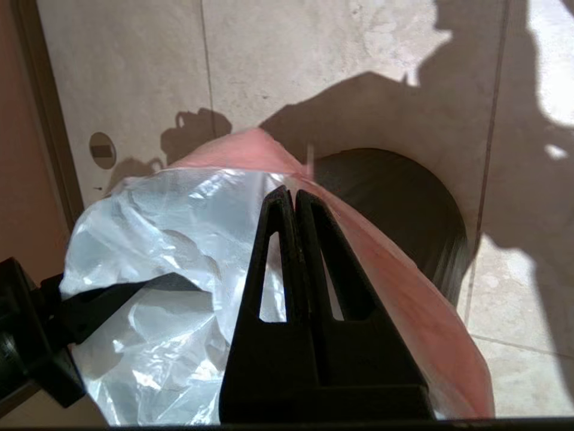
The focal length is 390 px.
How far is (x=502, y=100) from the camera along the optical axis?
0.330 meters

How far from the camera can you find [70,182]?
2.006 feet

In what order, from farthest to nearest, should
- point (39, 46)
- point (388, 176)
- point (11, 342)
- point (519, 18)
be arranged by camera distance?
point (39, 46), point (388, 176), point (519, 18), point (11, 342)

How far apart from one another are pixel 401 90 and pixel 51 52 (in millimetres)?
474

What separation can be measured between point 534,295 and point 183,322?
1.109 ft

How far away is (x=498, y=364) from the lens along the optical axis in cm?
42.7

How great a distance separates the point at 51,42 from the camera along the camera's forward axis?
1.668ft

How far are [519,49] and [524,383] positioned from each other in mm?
333

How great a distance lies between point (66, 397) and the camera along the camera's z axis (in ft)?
0.776

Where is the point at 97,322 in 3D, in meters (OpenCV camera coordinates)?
(-0.124, 0.070, 0.244)

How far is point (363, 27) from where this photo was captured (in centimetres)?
33.1

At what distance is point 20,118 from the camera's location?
1.742 feet

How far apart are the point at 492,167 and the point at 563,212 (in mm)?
69

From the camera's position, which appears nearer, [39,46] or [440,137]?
[440,137]

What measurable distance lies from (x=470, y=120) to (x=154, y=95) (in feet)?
1.142

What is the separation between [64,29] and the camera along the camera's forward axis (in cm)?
49.1

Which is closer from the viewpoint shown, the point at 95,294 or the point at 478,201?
the point at 95,294

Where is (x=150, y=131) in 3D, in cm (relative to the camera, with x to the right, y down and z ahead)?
(-17.6, -10.7, 48.5)

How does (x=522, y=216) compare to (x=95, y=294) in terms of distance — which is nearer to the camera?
(x=95, y=294)

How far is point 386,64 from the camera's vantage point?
33.7 centimetres

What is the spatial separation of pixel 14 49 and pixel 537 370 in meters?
0.751

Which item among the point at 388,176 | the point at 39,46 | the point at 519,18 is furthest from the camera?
the point at 39,46

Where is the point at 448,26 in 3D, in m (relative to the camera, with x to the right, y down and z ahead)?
(0.126, -0.149, 0.311)
